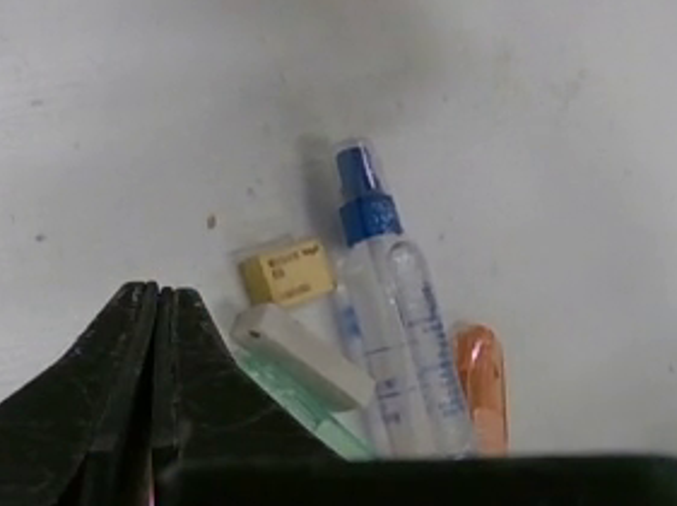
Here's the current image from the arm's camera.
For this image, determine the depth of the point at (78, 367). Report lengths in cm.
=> 10.3 cm
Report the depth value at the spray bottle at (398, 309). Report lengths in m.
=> 0.368 m
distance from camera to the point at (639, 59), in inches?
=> 23.5 in
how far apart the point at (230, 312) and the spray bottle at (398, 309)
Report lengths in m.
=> 0.066 m
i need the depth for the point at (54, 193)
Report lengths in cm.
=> 31.0 cm
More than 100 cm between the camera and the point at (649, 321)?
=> no
